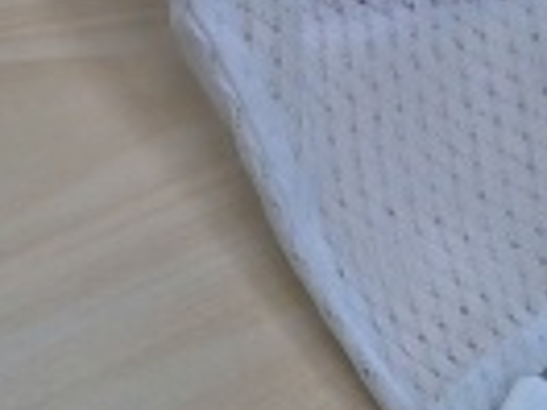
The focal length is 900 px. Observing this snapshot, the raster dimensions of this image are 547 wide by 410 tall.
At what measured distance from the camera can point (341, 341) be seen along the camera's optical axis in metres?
0.178

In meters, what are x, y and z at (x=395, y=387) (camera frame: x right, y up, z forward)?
(0.023, -0.035, 0.177)

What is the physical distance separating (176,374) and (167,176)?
1.70 inches

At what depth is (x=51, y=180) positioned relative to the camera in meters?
0.168

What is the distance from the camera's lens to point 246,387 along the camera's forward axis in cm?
16.4

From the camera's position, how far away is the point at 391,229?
0.199 metres

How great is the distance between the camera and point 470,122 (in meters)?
0.225

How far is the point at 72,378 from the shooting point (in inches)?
5.86

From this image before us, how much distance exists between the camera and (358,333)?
7.05 inches

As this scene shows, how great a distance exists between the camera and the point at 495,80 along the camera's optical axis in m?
0.234

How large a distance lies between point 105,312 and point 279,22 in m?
0.080

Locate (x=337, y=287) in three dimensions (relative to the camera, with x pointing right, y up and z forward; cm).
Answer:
(1.2, -1.7, 18.3)

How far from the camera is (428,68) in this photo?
0.225 meters

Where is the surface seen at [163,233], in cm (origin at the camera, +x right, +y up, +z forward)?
(-2.2, -0.6, 17.3)
